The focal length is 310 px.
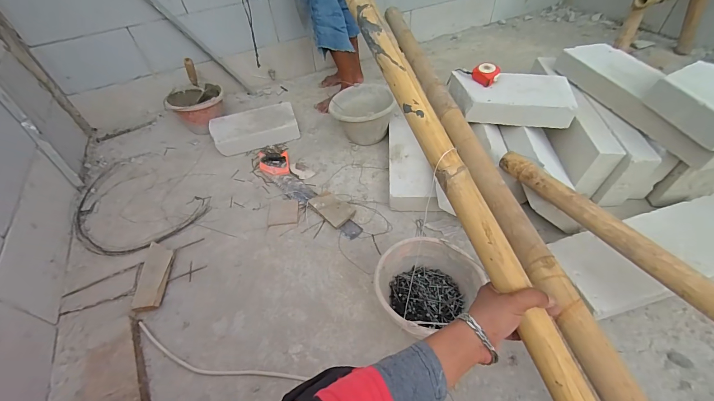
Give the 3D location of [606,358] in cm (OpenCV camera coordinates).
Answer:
(45.0, 28.5, 56.6)

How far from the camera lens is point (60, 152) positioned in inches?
43.66

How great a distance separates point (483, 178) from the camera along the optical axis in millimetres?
851

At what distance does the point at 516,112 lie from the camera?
97.2 cm

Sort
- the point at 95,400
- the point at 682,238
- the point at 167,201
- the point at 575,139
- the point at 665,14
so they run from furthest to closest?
the point at 665,14 > the point at 167,201 > the point at 575,139 > the point at 682,238 > the point at 95,400

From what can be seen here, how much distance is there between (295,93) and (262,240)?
2.837 ft

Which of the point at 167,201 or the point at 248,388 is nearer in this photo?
the point at 248,388

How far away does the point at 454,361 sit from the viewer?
374mm

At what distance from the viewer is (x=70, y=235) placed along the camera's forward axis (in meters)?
1.012

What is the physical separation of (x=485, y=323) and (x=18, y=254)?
3.637ft

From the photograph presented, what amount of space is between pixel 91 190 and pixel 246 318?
32.99 inches

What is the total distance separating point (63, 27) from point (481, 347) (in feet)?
5.504

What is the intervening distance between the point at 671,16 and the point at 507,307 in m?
2.182

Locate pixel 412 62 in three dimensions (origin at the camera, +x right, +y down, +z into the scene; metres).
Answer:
(0.214, -0.529, 1.202)

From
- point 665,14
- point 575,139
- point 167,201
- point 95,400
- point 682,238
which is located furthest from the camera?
point 665,14

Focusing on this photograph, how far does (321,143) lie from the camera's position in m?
1.294

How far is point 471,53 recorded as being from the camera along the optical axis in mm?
1718

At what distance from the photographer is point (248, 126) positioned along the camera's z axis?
4.221 feet

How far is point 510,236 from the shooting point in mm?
748

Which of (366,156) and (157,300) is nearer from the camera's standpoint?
(157,300)

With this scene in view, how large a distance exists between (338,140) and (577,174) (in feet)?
2.763

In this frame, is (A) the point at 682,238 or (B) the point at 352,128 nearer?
(A) the point at 682,238

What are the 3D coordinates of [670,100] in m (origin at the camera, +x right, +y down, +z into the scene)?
(0.815, -0.259, 0.816)
